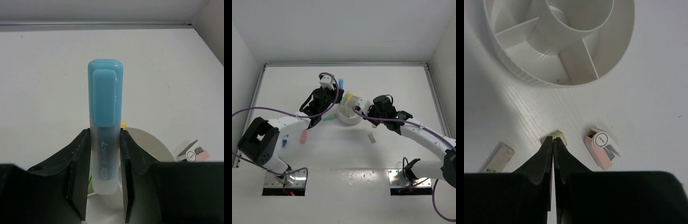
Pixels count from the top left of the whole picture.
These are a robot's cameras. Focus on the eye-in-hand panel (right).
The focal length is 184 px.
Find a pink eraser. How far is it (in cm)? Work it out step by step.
Pixel: (602, 148)
Endpoints: (588, 131), (612, 160)
Apparent size = √((612 − 588)² + (160 − 131)²) = 38 px
Actual size ≈ 5.9 cm
Distance = focal length × actual size / apparent size = 184 × 5.9 / 38 = 28.6 cm
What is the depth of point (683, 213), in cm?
3.0
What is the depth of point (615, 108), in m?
0.301
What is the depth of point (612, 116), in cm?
30.1
